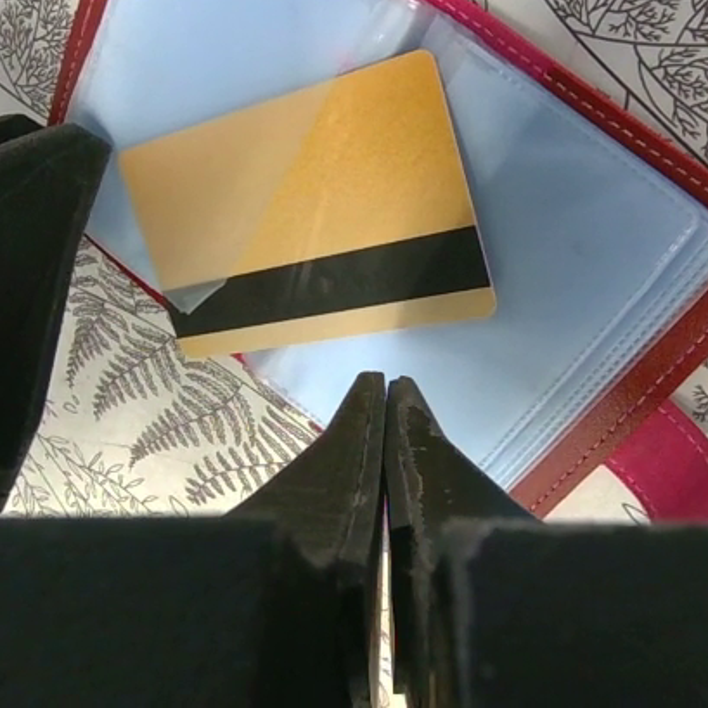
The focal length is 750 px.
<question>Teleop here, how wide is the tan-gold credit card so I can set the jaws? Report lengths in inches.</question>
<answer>2.1 in</answer>
